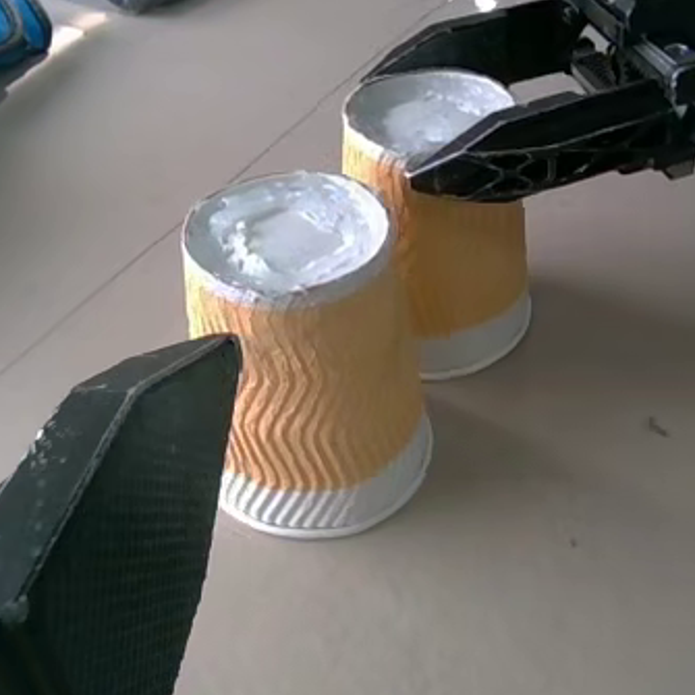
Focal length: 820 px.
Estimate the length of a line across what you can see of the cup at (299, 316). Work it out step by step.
Actual size ≈ 10.4 cm
Opposite edges: (275, 177), (337, 535)
Size in the image = √((337 − 275)² + (535 − 177)²) = 363 px
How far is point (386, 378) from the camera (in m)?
0.224
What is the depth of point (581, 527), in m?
0.241
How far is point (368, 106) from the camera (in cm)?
25.2
